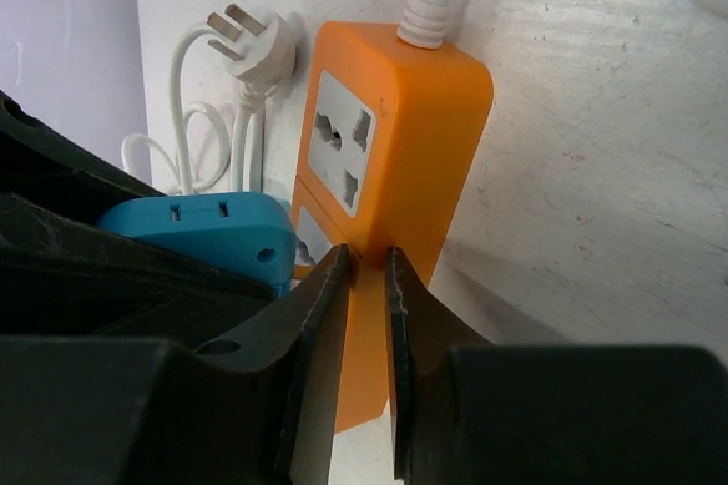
How far must the arm move sideways so the gripper is aligned with the white plug located at <257, 41> in centimetres? Reply in plain English.
Answer:
Just about 5.3 centimeters to the left.
